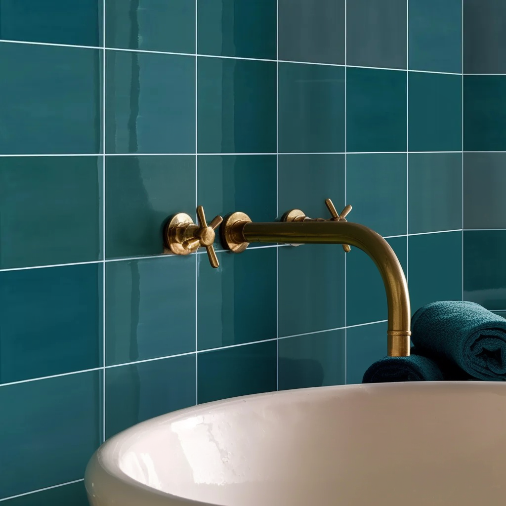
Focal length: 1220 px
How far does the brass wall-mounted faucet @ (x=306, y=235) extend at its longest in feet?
Somewhere around 1.0 ft.
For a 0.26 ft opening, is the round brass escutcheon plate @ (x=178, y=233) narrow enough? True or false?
True
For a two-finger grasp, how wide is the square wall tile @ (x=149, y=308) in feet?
0.4 ft, roughly.
